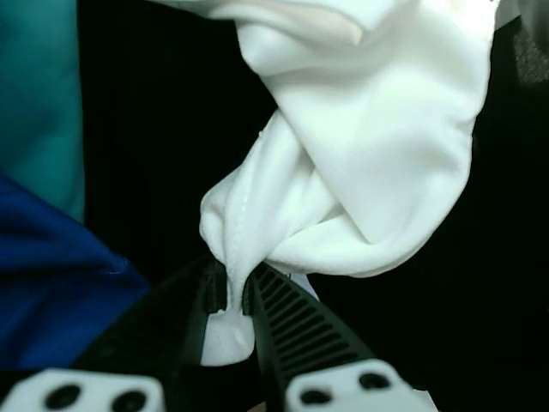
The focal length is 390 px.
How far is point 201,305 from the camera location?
0.108 m

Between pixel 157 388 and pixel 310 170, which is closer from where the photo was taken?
pixel 157 388

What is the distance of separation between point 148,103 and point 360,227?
102 mm

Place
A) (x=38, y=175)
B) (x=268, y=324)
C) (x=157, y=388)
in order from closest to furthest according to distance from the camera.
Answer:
(x=157, y=388) → (x=268, y=324) → (x=38, y=175)

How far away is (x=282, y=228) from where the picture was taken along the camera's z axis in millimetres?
131

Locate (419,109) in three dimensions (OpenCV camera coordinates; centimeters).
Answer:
(4.9, -2.9, 12.5)

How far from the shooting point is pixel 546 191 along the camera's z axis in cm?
17.5

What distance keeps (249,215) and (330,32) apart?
0.060 metres

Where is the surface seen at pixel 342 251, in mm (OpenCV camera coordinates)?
(26, 17, 132)

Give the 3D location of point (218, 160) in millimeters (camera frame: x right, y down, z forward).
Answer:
(-21, -18, 173)

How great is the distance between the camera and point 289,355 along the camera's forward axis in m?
0.086

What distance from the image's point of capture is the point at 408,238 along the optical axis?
0.134 meters

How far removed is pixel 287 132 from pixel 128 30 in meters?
0.082

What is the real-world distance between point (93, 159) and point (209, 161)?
0.051m

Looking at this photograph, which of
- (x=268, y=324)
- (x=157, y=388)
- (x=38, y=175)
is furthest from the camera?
(x=38, y=175)

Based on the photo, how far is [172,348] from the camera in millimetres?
87

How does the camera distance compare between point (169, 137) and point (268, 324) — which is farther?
point (169, 137)

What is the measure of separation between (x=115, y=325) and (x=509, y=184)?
0.557 ft

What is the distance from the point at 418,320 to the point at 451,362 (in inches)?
1.30

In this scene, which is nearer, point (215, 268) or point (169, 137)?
point (215, 268)

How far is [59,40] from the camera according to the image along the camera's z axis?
0.464 feet

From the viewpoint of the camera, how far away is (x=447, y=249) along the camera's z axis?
0.186 metres

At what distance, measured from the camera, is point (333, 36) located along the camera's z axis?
112 mm
